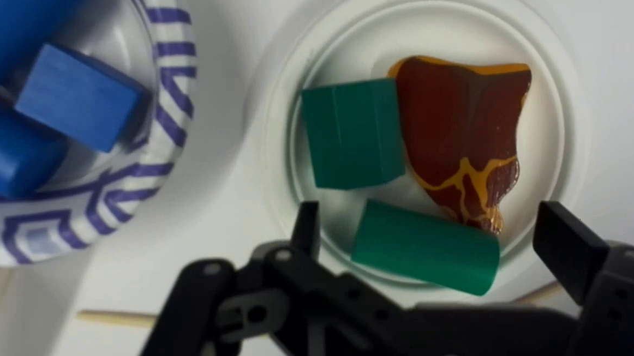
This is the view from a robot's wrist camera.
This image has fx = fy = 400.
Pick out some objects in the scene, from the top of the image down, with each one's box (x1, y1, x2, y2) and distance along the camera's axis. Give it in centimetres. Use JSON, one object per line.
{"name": "blue rectangular block", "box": [15, 44, 149, 152], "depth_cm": 15.3}
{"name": "green hexagonal block", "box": [302, 79, 405, 190], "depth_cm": 15.5}
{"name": "green cylinder block", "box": [351, 201, 500, 295], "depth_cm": 17.6}
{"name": "wooden stick", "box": [75, 310, 158, 329], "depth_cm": 19.4}

